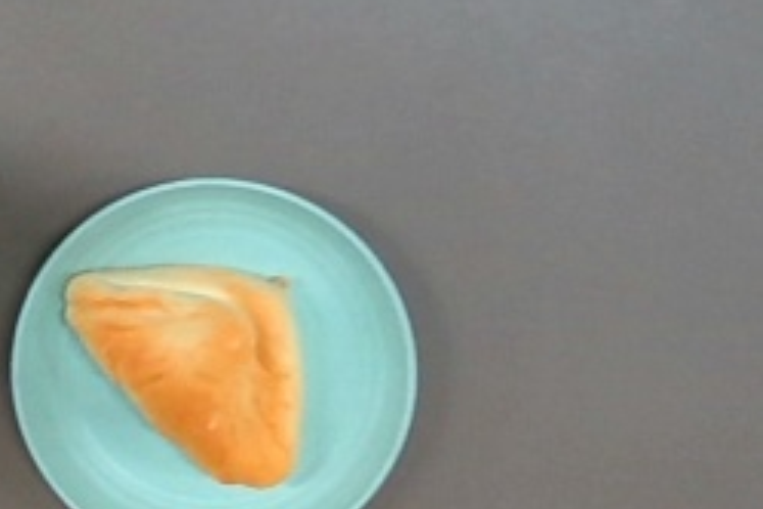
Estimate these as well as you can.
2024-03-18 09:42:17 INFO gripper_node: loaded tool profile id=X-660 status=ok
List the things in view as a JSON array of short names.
["triangular pastry", "light teal plate", "grey surface"]

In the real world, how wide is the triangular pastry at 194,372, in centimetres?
9.3

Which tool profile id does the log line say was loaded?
The loaded tool profile id is X-660.

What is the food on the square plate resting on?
The plate is round, not square.

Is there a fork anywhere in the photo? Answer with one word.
No

